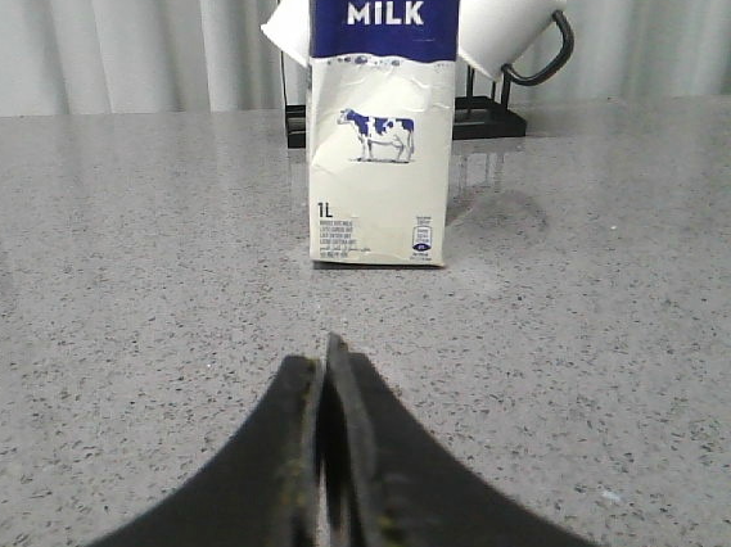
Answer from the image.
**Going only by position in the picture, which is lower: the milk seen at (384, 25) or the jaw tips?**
the jaw tips

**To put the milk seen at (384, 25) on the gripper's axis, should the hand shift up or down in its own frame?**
up

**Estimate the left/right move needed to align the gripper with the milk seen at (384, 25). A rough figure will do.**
0.03 meters to the right

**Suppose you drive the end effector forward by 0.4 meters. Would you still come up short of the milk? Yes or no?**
no

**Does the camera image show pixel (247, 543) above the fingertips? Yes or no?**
no

